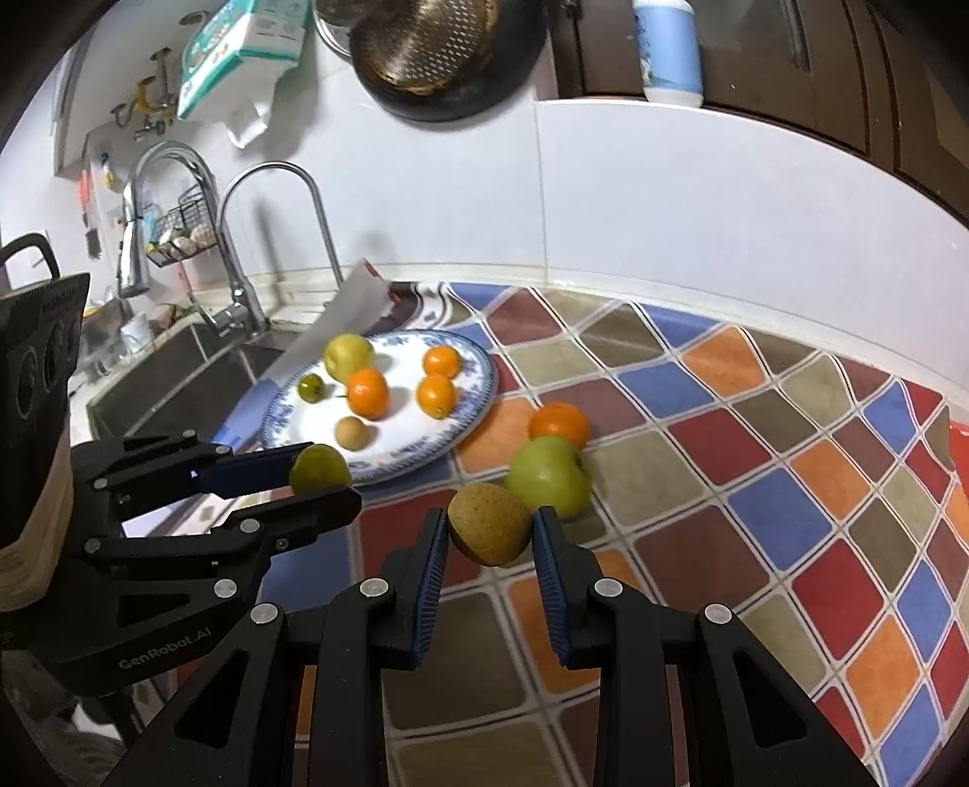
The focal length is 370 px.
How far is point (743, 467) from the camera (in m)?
0.224
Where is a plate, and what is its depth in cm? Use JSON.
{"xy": [409, 438], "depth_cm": 27.8}
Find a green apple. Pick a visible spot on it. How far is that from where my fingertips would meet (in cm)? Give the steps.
Where the fingertips would meet: at (493, 518), depth: about 12.9 cm
Green apple: at (546, 474), depth: about 19.4 cm
Ahead = object depth - fingertip depth = 19.4 - 12.9 = 6.5 cm
Right of the fingertips: about 2.9 cm
Down from the fingertips: about -0.6 cm
Straight-line distance = sqrt(ahead^2 + right^2 + down^2) = sqrt(6.5^2 + 2.9^2 + (-0.6)^2) = 7.1 cm
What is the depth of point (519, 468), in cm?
20.6
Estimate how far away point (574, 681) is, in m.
0.142
